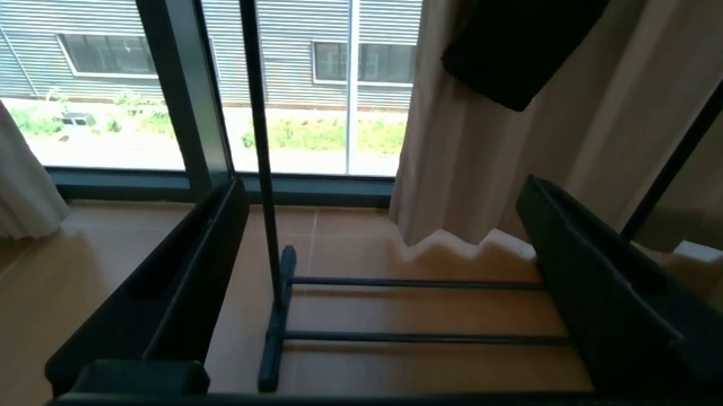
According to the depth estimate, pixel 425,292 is 1.116 m from the camera.
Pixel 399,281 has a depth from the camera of 1.111 m.
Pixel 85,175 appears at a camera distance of 1.326 m.
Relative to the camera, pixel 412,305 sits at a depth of 1.083 m.
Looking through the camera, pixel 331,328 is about 1.017 m away.
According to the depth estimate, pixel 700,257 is 0.981 m from the camera.
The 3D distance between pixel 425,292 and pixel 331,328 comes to 0.304 m.
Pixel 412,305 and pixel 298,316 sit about 0.333 m from each other.
